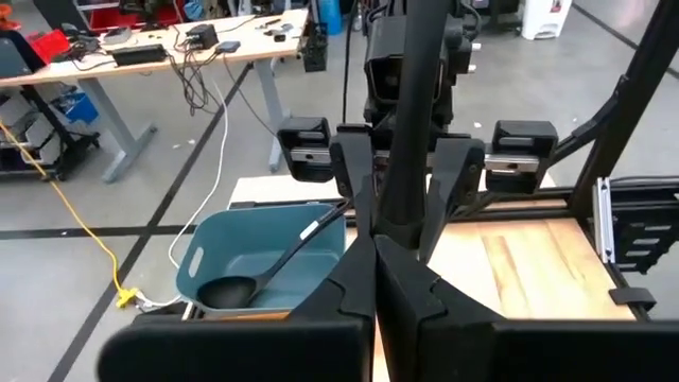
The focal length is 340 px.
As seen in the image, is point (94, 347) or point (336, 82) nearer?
point (94, 347)

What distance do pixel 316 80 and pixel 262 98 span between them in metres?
0.55

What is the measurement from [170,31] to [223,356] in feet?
8.57

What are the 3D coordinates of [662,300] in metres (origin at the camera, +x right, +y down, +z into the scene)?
(1.323, 0.441, 1.405)

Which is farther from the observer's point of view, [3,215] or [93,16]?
[93,16]

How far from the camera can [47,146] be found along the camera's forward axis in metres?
2.42

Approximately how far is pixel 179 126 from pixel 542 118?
2890 mm

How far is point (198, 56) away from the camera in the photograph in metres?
1.85

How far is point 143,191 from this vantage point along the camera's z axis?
7.760 feet

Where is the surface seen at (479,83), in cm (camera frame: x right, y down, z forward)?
(116.8, -94.6, 292.0)

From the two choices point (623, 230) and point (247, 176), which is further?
point (247, 176)

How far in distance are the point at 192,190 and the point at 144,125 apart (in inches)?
46.04

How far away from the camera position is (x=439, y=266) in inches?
25.39

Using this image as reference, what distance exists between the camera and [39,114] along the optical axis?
2.40 meters

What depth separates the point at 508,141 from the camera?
8.71 inches

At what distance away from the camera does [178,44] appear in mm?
1963

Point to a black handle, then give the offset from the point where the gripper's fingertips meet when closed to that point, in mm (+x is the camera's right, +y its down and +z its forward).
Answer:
[408, 97], offset (19, -61, 39)

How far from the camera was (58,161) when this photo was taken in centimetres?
249.6
